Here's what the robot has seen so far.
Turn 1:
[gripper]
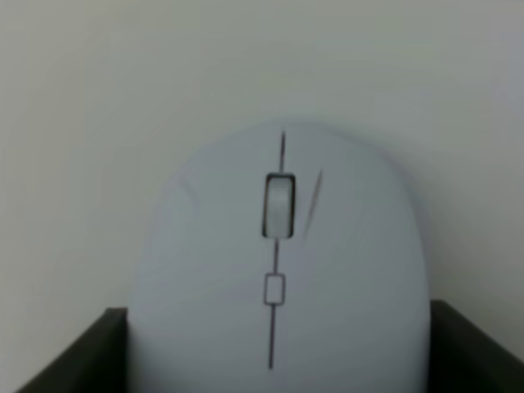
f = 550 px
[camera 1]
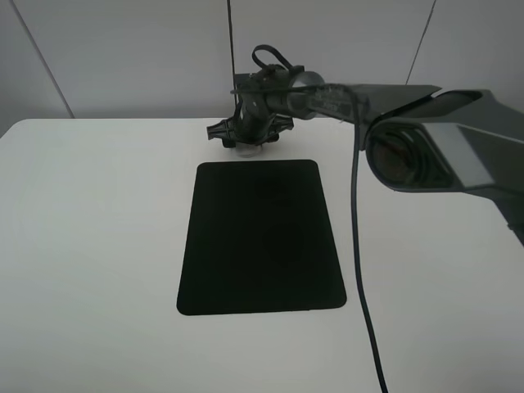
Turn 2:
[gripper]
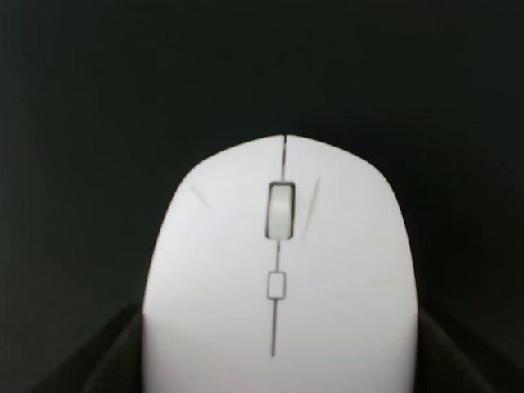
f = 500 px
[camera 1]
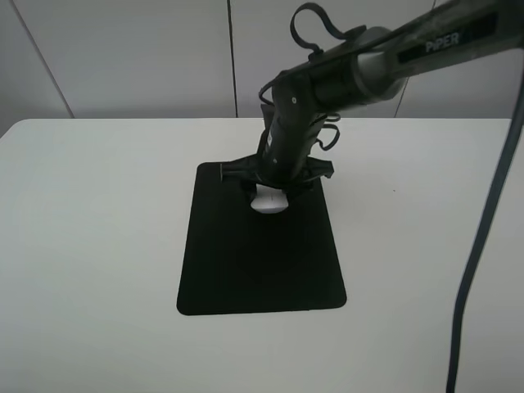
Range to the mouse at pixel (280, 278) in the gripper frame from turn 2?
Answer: Somewhere near 115 mm.
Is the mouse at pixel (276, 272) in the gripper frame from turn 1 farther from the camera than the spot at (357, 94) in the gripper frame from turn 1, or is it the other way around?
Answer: The spot at (357, 94) in the gripper frame from turn 1, it's more distant.
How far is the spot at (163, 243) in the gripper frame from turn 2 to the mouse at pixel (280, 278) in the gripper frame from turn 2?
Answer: roughly 31 mm
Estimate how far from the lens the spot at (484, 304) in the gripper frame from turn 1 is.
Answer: Roughly 135 mm from the viewpoint.
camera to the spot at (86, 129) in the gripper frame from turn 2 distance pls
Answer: 164 mm or so.
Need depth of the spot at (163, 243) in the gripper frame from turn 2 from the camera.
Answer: Around 124 mm.
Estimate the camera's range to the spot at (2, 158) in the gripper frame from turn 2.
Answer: It's roughly 168 mm from the lens.
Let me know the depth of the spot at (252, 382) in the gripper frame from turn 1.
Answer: It's 106 mm away.
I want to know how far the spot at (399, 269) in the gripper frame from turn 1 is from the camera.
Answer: Estimated at 115 mm.
